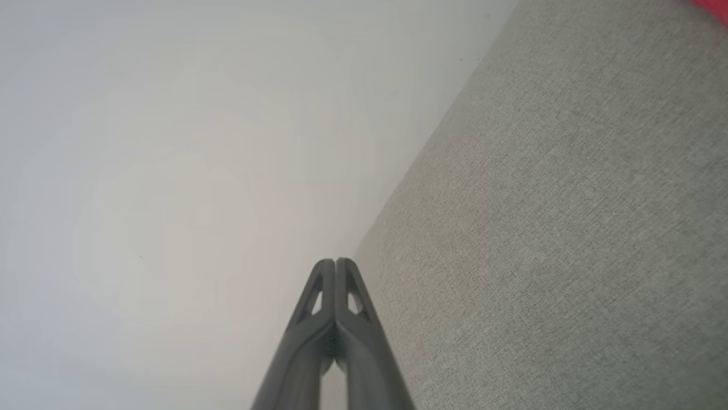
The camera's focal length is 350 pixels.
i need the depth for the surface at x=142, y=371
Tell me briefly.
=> The surface at x=142, y=371 appears at a camera distance of 84.3 cm.
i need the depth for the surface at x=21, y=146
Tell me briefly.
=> The surface at x=21, y=146 appears at a camera distance of 49.9 cm.
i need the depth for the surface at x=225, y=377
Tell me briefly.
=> The surface at x=225, y=377 appears at a camera distance of 91.5 cm.
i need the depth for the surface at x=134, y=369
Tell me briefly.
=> The surface at x=134, y=369 appears at a camera distance of 83.5 cm.
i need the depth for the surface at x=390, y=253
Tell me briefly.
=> The surface at x=390, y=253 appears at a camera distance of 37.8 cm.
